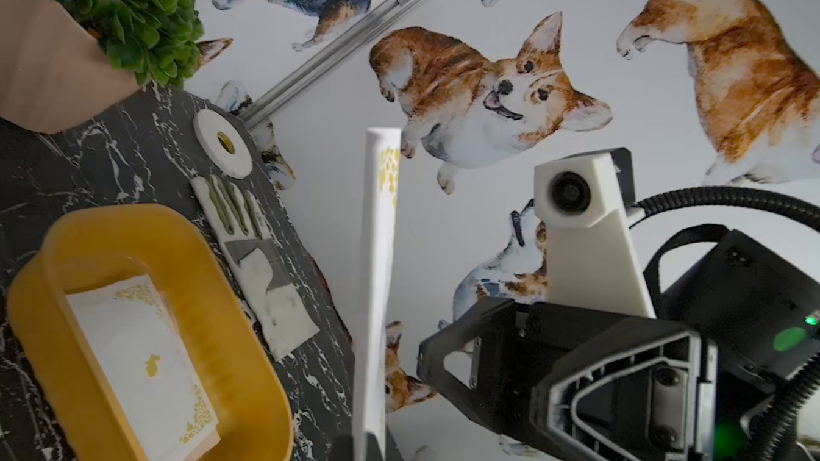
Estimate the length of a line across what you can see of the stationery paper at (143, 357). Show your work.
Physical span ~ 14.8 cm
Endpoints: (107, 286), (195, 459)
Span in pixels = sqrt((195 - 107)**2 + (459 - 286)**2) = 194 px
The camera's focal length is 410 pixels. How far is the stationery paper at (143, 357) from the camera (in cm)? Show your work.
Distance = focal length * physical span / span in pixels = 410 * 14.8 / 194 = 31.3 cm
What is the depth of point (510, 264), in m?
0.707
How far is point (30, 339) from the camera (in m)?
0.262
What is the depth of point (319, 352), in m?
0.623
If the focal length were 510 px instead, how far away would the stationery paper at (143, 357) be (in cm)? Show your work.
Distance = focal length * physical span / span in pixels = 510 * 14.8 / 194 = 38.9 cm
